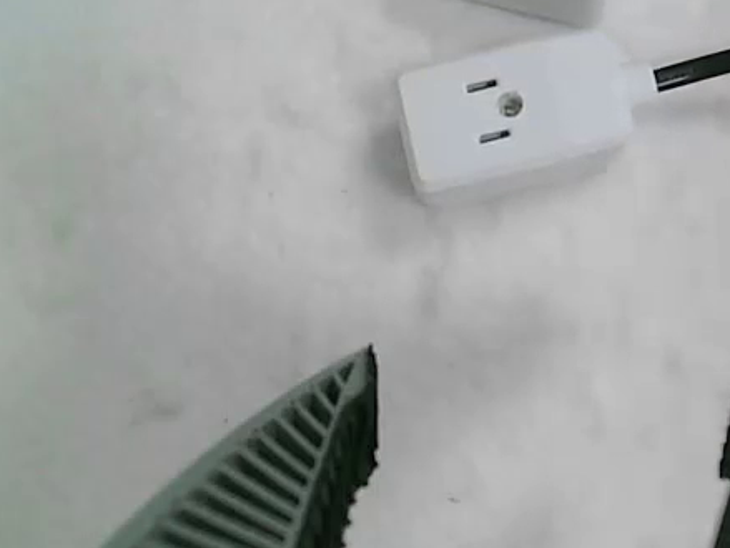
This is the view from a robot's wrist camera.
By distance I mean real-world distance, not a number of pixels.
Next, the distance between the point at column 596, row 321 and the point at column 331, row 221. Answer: around 60 mm
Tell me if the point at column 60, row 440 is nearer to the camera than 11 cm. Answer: no
